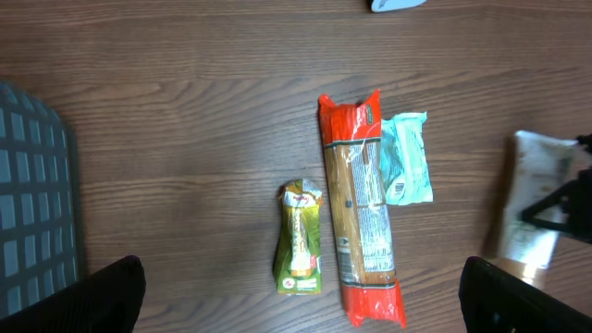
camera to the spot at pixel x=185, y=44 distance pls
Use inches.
15.5 in
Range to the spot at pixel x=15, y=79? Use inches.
14.3 in
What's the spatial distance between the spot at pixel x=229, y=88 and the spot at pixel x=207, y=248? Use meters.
0.213 m
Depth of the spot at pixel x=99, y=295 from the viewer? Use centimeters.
7.5 cm
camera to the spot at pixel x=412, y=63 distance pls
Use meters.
0.438 m
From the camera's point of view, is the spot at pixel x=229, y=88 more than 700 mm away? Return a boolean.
False
